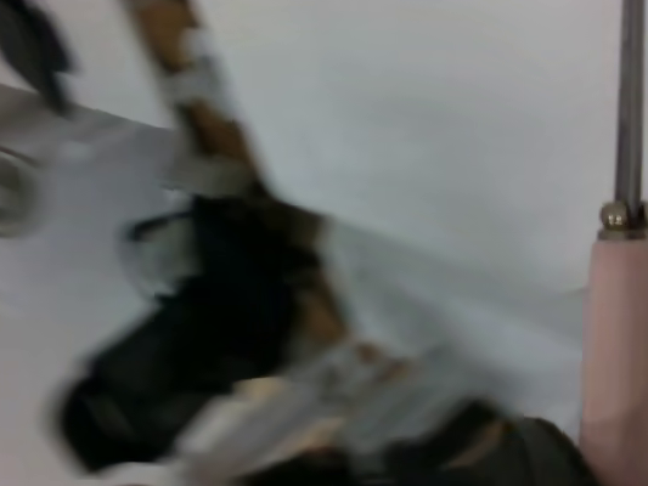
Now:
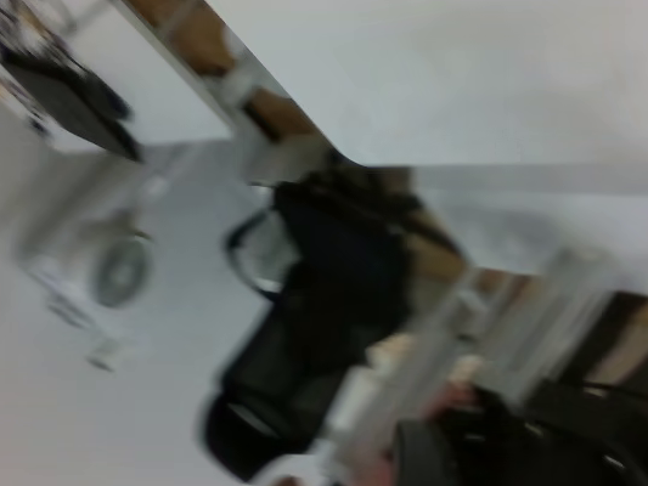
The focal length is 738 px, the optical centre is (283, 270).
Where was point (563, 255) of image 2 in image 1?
[439, 349]
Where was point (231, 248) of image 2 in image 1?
[131, 240]
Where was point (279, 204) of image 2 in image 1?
[194, 212]
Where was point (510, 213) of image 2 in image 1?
[402, 296]
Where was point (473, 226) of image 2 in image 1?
[367, 297]
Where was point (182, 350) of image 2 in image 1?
[49, 321]
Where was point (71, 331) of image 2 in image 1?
out of view
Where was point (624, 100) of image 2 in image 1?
[531, 221]
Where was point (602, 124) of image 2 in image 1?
[507, 236]
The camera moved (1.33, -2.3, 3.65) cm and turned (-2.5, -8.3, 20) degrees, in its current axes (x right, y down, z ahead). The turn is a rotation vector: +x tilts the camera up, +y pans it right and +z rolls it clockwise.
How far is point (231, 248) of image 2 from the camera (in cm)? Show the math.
Match in image 1: (131, 240)
Lens distortion: small
Without the rotation = (131, 240) rotated by (2.5, 8.3, -20) degrees = (231, 244)
Shift in y = 244 - 248 = -4 px, too small to triangulate
Depth by eye: about 277.9 cm
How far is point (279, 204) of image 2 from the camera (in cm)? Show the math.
Match in image 1: (194, 212)
Lens distortion: small
Without the rotation = (194, 212) rotated by (2.5, 8.3, -20) degrees = (279, 196)
Shift in y = 196 - 204 = -8 px, too small to triangulate
Depth by eye: about 244.2 cm
